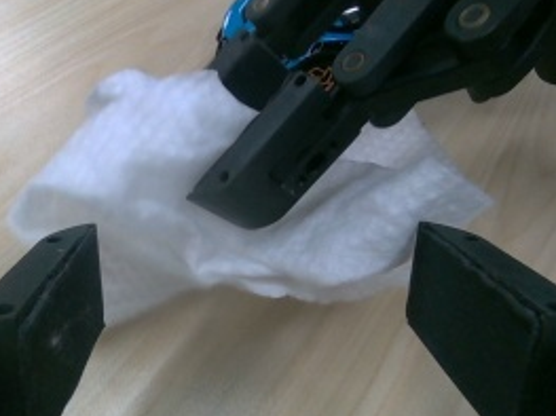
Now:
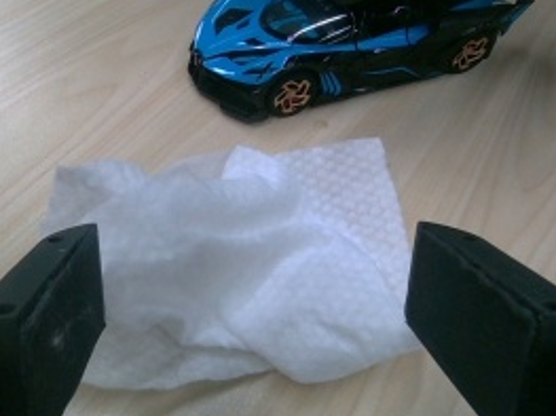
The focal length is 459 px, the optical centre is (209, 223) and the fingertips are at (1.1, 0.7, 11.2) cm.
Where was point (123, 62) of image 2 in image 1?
[154, 48]
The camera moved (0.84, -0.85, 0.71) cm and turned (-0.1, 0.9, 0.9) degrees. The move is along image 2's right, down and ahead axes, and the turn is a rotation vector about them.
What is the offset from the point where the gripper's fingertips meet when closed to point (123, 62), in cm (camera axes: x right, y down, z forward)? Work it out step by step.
Same point in image 1: (154, 48)
Lens distortion: small
Corrected for the turn = (154, 48) rotated by (0.1, -0.9, -0.9) degrees = (144, 48)
Shift in x = 144 - 123 = 21 px
Pixels from centre = 144 - 209 = -65 px
Depth = (focal length * move right - pixels from centre * move ahead) / shift = (459 * 0.84 - (-65) * 0.71) / 21 = (385.56 - (-46.15)) / 21 = 431.71 / 21 = 20.6 cm
Right of the camera = (x - centre x) * depth / focal length = (123 - 209) * 20.6 / 459 = -3.9 cm
Down from the camera = (y - centre y) * depth / focal length = (62 - 223) * 20.6 / 459 = -7.2 cm
From the fingertips = (right, down, depth) - fingertips = (-3.9, -7.2, 20.6) - (1.1, 0.7, 11.2) = (-5.0, -7.9, 9.4) cm
If I closed now, would that point be between the fingertips? no
